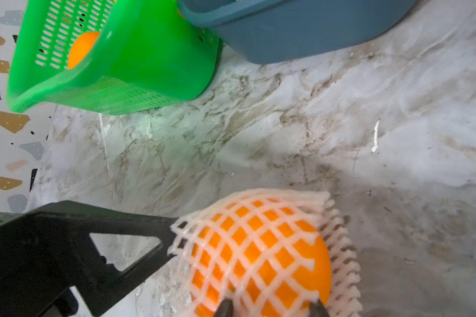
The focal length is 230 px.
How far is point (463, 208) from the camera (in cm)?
11.1
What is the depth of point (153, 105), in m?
0.24
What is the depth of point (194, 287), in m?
0.10
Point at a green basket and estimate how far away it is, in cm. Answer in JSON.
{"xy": [147, 66], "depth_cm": 17.3}
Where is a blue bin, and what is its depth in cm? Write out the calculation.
Position in the image: (311, 16)
Edge pixels: (188, 20), (398, 20)
Apparent size = 398 - 188 = 210 px
True size ≈ 12.6 cm
Distance from the camera = focal length · true size / apparent size = 230 · 12.6 / 210 = 13.8 cm
